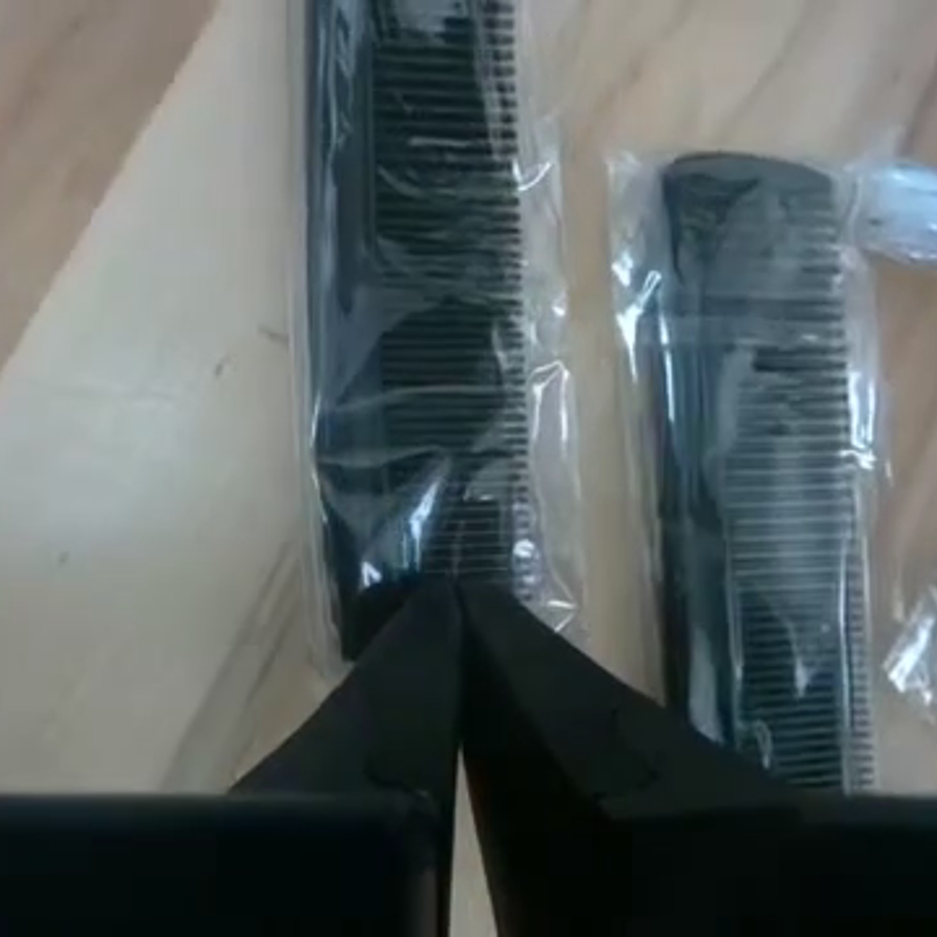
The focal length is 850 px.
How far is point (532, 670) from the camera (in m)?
0.08
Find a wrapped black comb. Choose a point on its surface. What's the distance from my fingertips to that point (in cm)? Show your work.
Where the fingertips would meet: pixel (466, 624), depth ≈ 11.0 cm
Wrapped black comb: pixel (422, 311), depth ≈ 10.1 cm
Ahead = object depth - fingertip depth = 10.1 - 11.0 = -0.9 cm
Right of the fingertips ≈ -0.6 cm
Down from the fingertips ≈ -3.9 cm
Total distance = sqrt(ahead^2 + right^2 + down^2) = sqrt((-0.9)^2 + (-0.6)^2 + (-3.9)^2) = 4.0 cm
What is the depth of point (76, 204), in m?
0.10
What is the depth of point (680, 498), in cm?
10.6
